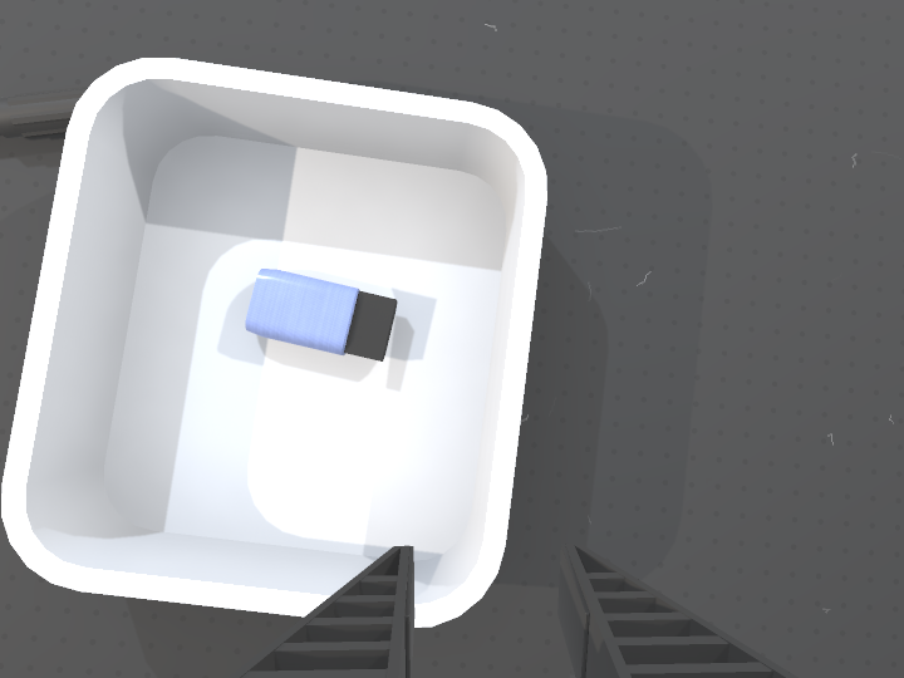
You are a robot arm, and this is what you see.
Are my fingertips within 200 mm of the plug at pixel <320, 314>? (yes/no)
Yes.
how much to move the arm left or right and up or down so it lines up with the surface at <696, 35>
100 mm to the right, 139 mm up.
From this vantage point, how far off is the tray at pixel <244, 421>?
Around 232 mm.
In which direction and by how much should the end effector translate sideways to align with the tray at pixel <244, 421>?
84 mm to the left.
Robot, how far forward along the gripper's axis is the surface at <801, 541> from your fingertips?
Around 106 mm.
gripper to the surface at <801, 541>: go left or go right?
Right.
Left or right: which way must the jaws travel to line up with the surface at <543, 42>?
Right.
